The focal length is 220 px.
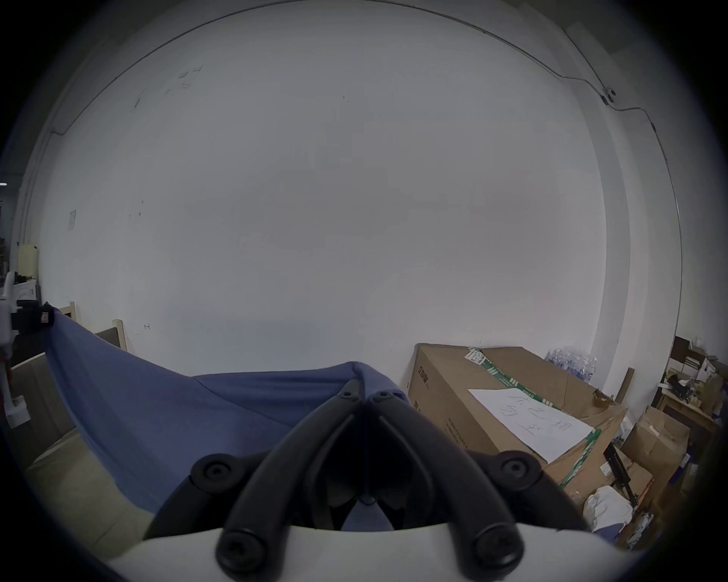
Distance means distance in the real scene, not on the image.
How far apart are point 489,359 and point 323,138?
101.6 centimetres

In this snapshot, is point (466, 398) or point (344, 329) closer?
point (466, 398)

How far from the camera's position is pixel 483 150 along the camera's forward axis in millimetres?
701

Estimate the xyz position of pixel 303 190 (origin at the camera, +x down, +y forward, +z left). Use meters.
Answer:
(-0.355, 0.684, 0.211)

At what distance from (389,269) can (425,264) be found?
0.444 feet

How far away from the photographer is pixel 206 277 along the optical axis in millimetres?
693

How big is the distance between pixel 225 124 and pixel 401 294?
3.386ft

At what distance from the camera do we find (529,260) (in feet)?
2.564

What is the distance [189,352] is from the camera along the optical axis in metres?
0.720

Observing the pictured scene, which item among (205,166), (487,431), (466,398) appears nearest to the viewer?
(487,431)

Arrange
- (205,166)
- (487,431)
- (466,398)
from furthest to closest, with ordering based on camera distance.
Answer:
(205,166), (466,398), (487,431)

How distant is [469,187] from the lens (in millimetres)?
721

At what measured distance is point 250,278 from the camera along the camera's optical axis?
71.0 centimetres

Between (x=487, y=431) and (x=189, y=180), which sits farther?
(x=189, y=180)

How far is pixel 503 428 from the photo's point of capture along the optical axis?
1.014 ft

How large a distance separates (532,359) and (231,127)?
157.0 cm

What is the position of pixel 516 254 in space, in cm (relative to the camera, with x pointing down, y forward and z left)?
(-15.8, 77.2, -65.9)

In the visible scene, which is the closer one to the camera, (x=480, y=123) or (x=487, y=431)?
(x=487, y=431)

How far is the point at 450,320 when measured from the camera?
787 millimetres

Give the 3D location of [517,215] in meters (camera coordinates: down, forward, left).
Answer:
(-0.330, 0.750, -0.673)

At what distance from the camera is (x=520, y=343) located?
0.834m

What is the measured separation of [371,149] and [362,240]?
34.8cm

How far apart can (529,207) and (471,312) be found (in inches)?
22.53
